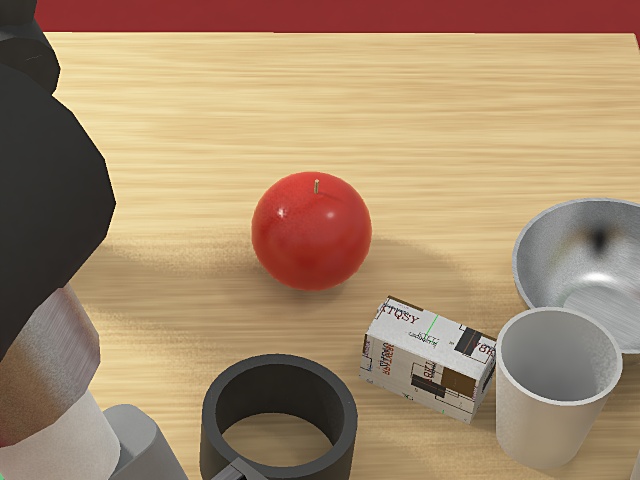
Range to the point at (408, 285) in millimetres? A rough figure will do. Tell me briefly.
Somewhere near 1266 mm.
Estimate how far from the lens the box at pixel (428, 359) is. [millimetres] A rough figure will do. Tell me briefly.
Maybe 1166 mm.
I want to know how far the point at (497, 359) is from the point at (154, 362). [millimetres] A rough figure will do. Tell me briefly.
I get 222 mm.
